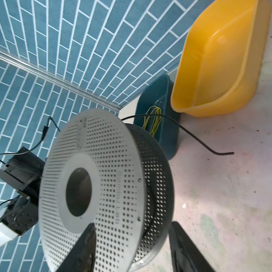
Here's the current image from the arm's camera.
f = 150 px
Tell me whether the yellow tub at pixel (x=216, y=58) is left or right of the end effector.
Should be right.
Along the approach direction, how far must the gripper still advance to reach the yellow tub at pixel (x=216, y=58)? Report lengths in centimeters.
35 centimeters or so.
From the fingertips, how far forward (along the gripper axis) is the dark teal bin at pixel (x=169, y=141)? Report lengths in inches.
11 inches more.
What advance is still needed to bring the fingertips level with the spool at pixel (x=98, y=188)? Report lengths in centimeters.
The spool at pixel (x=98, y=188): 7 centimeters.
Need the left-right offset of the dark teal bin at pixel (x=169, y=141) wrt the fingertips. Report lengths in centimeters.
About 10 centimeters to the right.
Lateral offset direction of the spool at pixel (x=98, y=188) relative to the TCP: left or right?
Pretty sure it's left.
